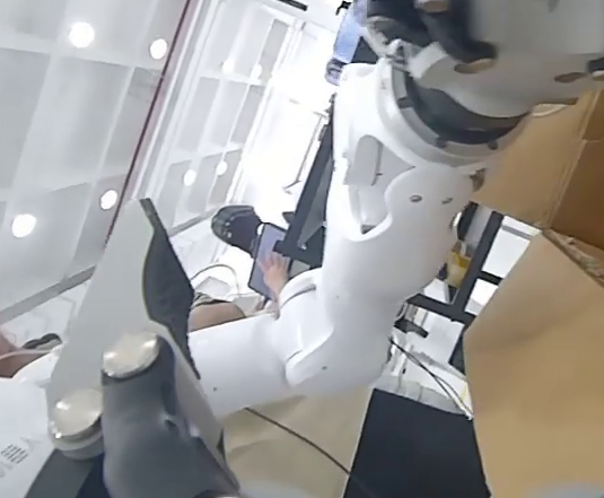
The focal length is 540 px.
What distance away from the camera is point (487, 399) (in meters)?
0.375

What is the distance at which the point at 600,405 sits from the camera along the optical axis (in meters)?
0.251

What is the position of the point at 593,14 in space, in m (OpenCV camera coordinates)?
(0.094, -0.075, 0.157)

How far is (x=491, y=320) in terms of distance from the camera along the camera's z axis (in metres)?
0.445

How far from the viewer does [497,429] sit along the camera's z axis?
0.339 m

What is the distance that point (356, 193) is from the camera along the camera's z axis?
343 mm

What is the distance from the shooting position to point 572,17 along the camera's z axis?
0.517 ft

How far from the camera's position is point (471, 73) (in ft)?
0.582

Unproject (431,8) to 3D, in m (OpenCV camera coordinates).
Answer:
(0.034, -0.067, 0.145)

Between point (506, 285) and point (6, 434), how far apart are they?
375mm

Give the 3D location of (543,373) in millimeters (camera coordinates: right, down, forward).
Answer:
(140, 78, 319)

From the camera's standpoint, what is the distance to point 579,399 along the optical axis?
270 mm

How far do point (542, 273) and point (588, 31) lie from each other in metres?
0.276

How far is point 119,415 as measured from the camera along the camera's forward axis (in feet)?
0.277
